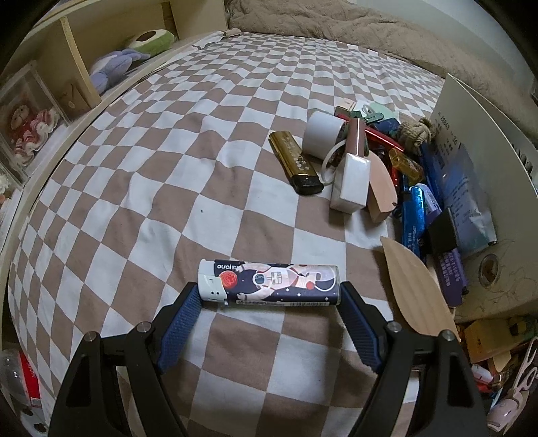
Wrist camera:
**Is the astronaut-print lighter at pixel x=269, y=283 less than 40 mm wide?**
Yep

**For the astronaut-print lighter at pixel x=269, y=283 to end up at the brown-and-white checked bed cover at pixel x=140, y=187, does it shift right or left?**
left

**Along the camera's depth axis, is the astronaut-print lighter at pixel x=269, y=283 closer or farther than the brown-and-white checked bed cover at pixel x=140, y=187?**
closer

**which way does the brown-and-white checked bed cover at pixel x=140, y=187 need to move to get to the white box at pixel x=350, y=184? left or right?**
right

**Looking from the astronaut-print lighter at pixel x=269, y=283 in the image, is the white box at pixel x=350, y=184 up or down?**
up

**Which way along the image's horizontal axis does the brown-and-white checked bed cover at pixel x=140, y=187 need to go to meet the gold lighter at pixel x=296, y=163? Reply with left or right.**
right

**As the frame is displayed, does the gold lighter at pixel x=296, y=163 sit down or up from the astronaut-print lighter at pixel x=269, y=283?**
up

